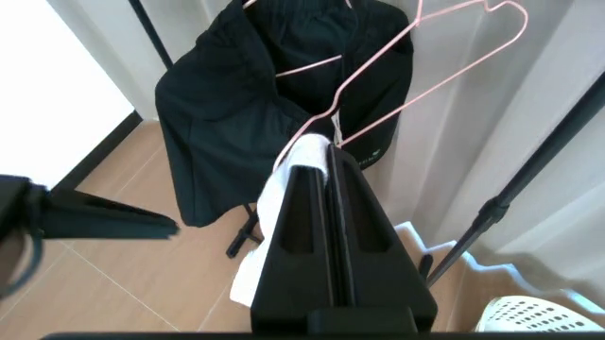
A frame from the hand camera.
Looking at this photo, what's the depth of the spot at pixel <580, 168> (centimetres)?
around 68.5 centimeters
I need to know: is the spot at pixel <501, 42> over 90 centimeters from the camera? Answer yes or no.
no
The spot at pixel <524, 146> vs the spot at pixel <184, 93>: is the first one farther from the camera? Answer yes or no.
yes
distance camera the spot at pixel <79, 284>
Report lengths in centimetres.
around 135.7 centimeters
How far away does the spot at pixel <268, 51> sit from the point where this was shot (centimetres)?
around 49.8 centimeters
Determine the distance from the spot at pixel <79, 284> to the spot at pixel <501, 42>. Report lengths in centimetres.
around 173.7 centimeters
